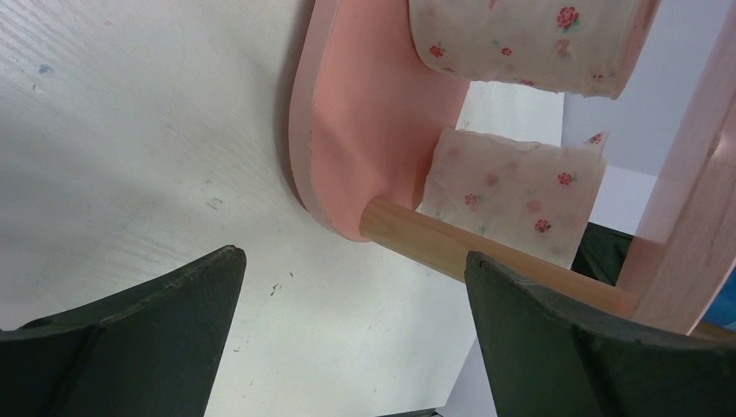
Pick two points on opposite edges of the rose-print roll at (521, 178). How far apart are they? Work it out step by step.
True size: about 12.0 cm
Edges: (435, 150), (594, 203)
Apparent size = sqrt((594 - 435)^2 + (203 - 150)^2) = 168 px
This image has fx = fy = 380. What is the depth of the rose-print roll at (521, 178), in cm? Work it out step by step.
Distance from the camera = focal length * true size / apparent size = 380 * 12.0 / 168 = 27.1 cm
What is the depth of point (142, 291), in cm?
9.5
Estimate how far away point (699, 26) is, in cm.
53.9
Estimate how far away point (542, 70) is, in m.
0.20
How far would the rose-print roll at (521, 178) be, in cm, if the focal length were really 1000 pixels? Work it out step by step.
Distance from the camera = focal length * true size / apparent size = 1000 * 12.0 / 168 = 71.4 cm
